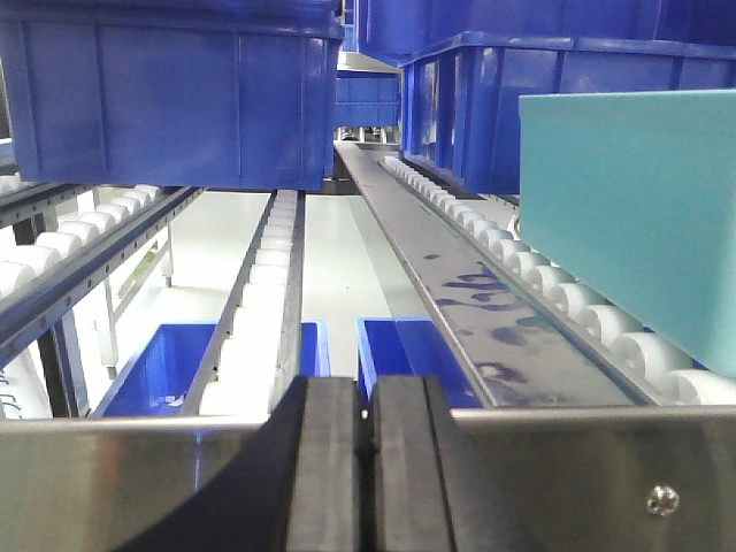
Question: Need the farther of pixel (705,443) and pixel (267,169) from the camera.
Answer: pixel (267,169)

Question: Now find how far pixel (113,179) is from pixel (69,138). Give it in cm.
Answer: about 5.7 cm

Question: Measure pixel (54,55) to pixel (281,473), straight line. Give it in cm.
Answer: about 59.5 cm

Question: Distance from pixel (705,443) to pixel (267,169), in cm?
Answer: about 51.0 cm

